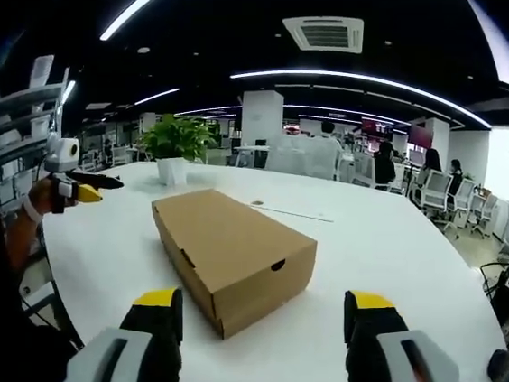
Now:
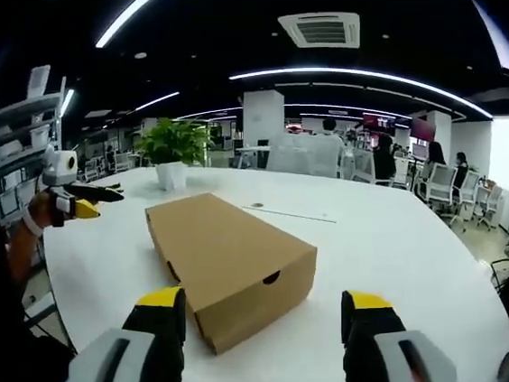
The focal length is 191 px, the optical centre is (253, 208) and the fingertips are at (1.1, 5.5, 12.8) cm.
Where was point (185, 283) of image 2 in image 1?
[199, 268]
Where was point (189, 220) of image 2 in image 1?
[196, 213]
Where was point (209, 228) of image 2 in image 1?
[217, 220]
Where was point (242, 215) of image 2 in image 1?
[245, 210]
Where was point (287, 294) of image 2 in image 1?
[288, 284]
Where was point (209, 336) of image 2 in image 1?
[220, 318]
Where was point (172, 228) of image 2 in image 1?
[181, 219]
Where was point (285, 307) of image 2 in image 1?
[286, 296]
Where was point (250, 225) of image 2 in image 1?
[253, 220]
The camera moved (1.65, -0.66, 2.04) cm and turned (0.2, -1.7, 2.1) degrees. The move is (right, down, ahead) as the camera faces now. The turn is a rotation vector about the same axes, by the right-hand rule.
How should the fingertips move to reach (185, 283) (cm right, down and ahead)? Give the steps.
Match in image 1: (199, 268)
Lens distortion: too large to triangulate
Depth ≈ 16.0 cm
Right of the camera ≈ -6.3 cm
Down from the camera ≈ 7.1 cm
From the fingertips = (right, down, depth) - fingertips = (-6.3, 7.1, 16.0) - (1.1, 5.5, 12.8) = (-7.4, 1.6, 3.2) cm
Would the fingertips close on that exact spot? no
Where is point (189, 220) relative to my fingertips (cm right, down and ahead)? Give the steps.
Match in image 1: (196, 213)
Lens distortion: too large to triangulate
Depth ≈ 29.1 cm
Right of the camera ≈ -10.3 cm
Down from the camera ≈ 2.0 cm
From the fingertips = (right, down, depth) - fingertips = (-10.3, 2.0, 29.1) - (1.1, 5.5, 12.8) = (-11.4, -3.5, 16.3) cm
Would the fingertips close on that exact spot? no
